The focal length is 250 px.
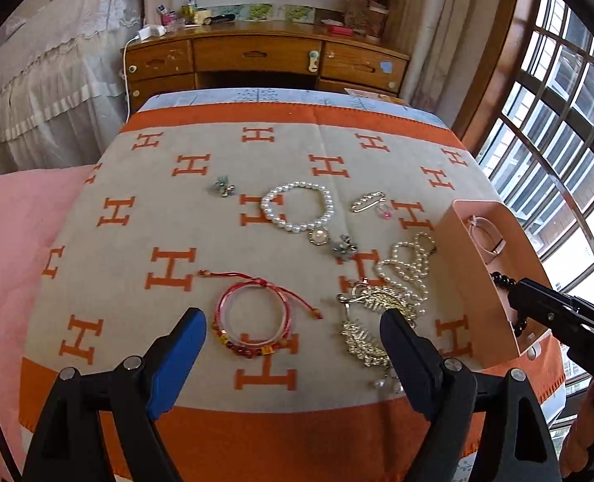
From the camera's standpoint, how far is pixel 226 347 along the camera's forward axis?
178mm

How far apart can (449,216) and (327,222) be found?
5.28 inches

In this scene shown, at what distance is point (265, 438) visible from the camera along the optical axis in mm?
140

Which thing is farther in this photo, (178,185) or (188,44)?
(188,44)

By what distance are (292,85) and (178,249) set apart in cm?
93.0

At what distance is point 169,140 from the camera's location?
1.059ft

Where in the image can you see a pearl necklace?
(407, 266)

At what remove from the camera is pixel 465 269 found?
21.7 centimetres

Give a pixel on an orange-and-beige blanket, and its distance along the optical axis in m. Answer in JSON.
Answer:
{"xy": [168, 213], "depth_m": 0.245}

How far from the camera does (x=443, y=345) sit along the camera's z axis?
19.2 centimetres

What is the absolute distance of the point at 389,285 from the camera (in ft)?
0.735

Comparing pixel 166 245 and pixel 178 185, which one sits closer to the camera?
pixel 166 245

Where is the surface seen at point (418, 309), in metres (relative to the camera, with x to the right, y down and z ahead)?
(0.114, 0.064, 0.212)

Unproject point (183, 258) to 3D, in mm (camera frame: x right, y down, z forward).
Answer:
(-104, 16, 217)

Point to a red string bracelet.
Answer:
[250, 316]

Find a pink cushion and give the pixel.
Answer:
(3,254)

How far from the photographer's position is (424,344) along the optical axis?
0.271 ft

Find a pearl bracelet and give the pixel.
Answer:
[298,209]

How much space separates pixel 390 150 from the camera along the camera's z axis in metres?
0.359

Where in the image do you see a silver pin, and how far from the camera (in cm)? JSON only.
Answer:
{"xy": [368, 202], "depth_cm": 28.4}

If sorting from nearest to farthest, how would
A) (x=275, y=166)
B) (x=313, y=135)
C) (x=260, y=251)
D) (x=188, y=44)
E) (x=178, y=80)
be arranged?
(x=260, y=251) → (x=275, y=166) → (x=313, y=135) → (x=188, y=44) → (x=178, y=80)

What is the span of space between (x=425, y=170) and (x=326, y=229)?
0.213 m

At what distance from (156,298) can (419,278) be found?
0.802 feet
